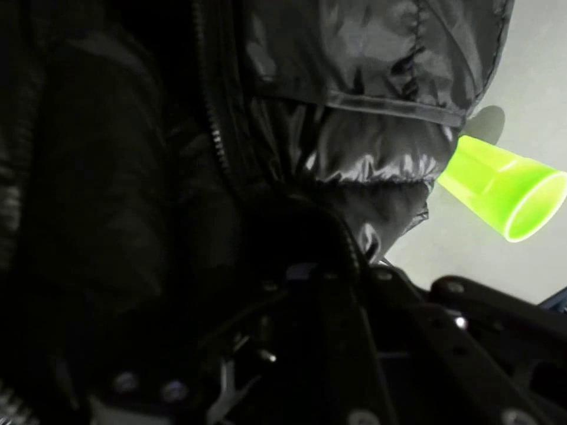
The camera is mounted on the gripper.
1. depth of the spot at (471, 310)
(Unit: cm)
11.6 centimetres
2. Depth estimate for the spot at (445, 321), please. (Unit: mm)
101 millimetres
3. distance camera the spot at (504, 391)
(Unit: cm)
7.7 centimetres
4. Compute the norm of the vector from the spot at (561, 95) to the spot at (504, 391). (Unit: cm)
62.7 centimetres
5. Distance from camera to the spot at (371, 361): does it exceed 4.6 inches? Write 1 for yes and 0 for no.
0
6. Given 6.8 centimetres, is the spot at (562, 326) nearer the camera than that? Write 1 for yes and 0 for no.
0
